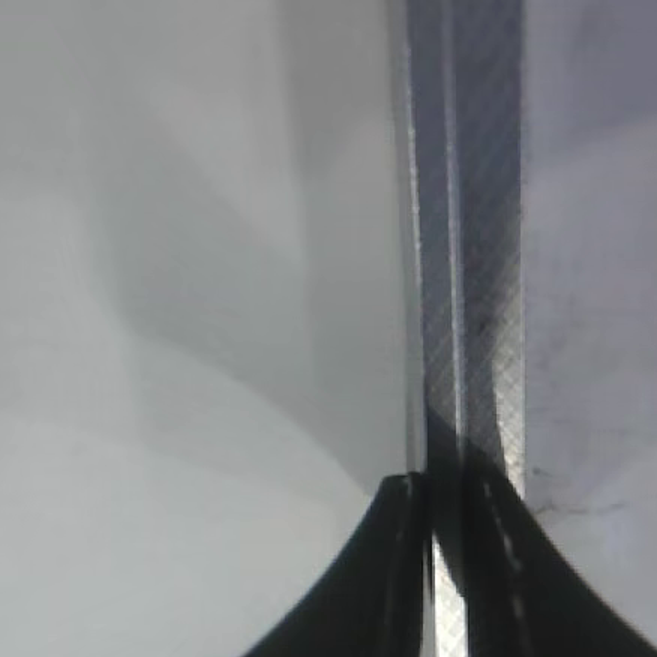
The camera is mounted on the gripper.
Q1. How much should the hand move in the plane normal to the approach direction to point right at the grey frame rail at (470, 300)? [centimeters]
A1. In the end effector's frame, pointing the fingers straight at the grey frame rail at (470, 300) calls for a shift of 0.4 centimetres to the right and 3.5 centimetres up.

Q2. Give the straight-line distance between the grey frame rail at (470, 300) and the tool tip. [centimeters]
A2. The distance separating the grey frame rail at (470, 300) from the fingertips is 3.8 centimetres.

